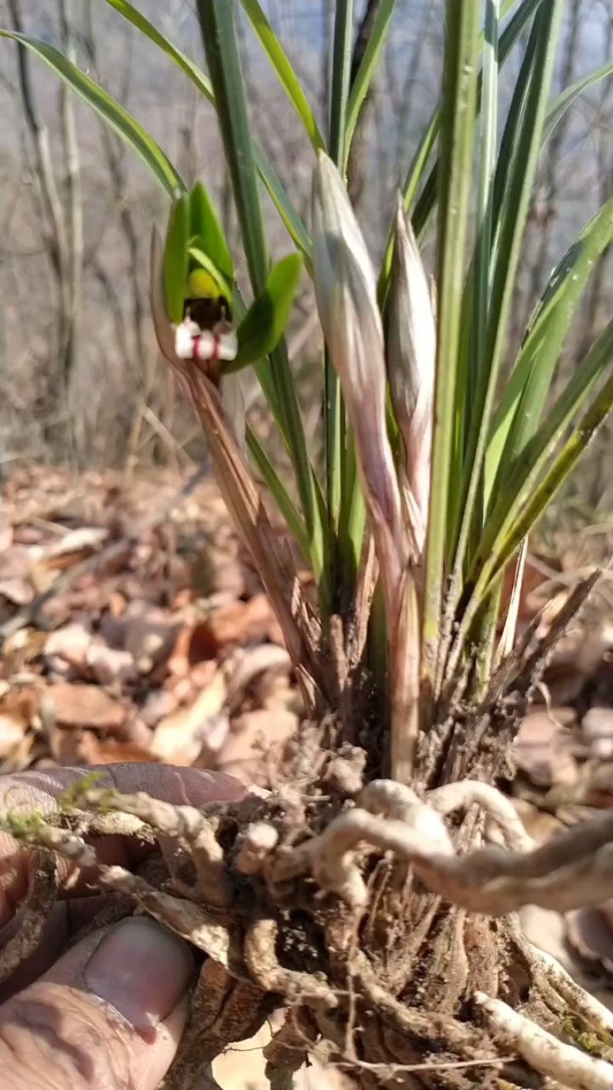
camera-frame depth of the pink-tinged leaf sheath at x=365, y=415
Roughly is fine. 162 millimeters
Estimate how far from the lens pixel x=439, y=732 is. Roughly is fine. 172 millimeters
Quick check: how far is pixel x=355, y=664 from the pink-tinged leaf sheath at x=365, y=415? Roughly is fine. 47 millimeters
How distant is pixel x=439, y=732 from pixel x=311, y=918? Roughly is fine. 41 millimeters
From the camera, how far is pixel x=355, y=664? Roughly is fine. 182 millimeters
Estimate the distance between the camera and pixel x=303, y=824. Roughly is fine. 172 millimeters
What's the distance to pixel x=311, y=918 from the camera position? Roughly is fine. 178 millimeters
